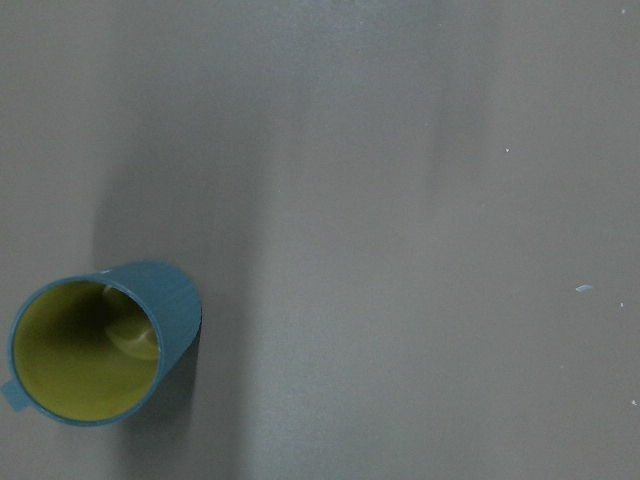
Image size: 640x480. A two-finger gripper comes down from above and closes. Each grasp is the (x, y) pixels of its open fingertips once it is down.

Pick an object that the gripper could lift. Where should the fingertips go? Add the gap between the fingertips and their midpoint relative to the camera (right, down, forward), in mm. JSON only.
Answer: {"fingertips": [[129, 260], [147, 406]], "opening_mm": 90, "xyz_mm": [-110, 58, 278]}

